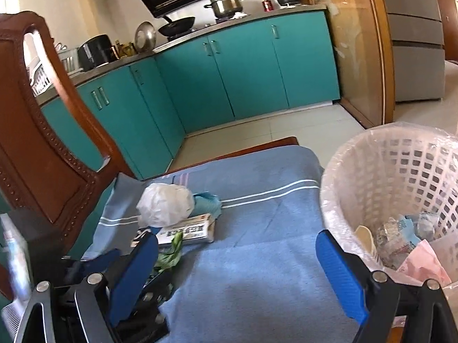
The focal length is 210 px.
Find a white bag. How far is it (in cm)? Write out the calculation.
Location: (163, 204)
Endpoints: (165, 183), (165, 226)
Apparent span = 226 - 183 = 43 px
Actual span ≈ 5.8 cm
Distance = focal length * actual span / apparent span = 210 * 5.8 / 43 = 28.3 cm
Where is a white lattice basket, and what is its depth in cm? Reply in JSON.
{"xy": [396, 168], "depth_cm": 29.1}
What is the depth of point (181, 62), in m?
1.332
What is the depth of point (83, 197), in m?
0.329
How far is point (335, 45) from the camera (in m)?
1.181
